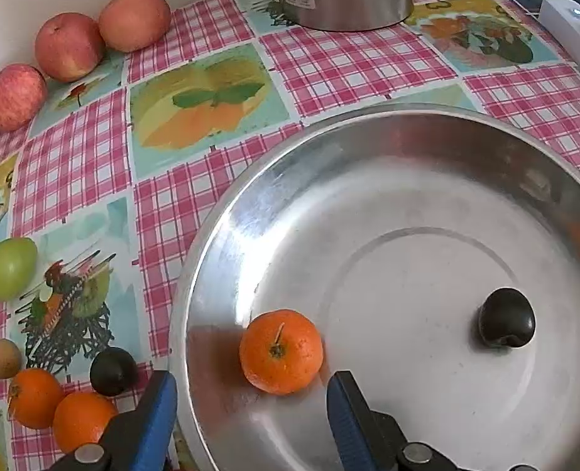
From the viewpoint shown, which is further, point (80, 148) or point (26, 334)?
point (80, 148)

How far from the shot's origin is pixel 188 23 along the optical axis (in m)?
0.357

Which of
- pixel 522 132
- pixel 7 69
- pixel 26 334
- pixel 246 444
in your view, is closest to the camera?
pixel 246 444

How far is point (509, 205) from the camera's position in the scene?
0.637 ft

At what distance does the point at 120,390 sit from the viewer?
174 mm

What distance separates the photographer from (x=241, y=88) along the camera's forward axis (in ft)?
0.913

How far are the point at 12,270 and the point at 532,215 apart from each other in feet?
1.079

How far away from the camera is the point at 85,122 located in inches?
11.85

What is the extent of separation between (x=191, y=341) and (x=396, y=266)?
109 mm

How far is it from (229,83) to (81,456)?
276mm

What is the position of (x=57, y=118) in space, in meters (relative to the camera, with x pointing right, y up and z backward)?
(-0.226, 0.125, -0.323)

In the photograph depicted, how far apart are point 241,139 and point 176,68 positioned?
0.122m

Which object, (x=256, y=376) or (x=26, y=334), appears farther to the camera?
(x=26, y=334)

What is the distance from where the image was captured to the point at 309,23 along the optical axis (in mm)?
306

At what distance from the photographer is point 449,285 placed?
18.6 centimetres

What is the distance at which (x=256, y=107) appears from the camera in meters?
0.265

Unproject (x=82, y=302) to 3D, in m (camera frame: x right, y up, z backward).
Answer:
(-0.132, -0.041, -0.218)

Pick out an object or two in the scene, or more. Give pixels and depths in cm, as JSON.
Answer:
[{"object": "orange", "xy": [281, 351], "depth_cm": 15.5}, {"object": "plum", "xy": [506, 319], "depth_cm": 15.3}]
